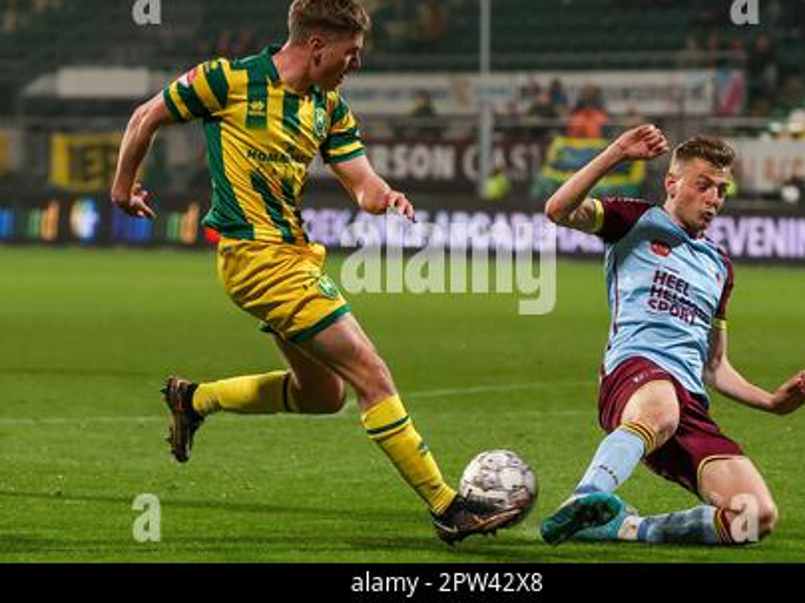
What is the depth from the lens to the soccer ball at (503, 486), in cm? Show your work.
Edge pixels: (466, 465), (534, 504)
Actual size across the line of sight ≈ 29.6 cm
Size in the image = √((534 − 466)² + (504 − 465)²) = 78 px
Focal length ≈ 2090 px
Depth = focal length × actual size / size in the image = 2090 × 29.6 / 78 = 793.1 cm
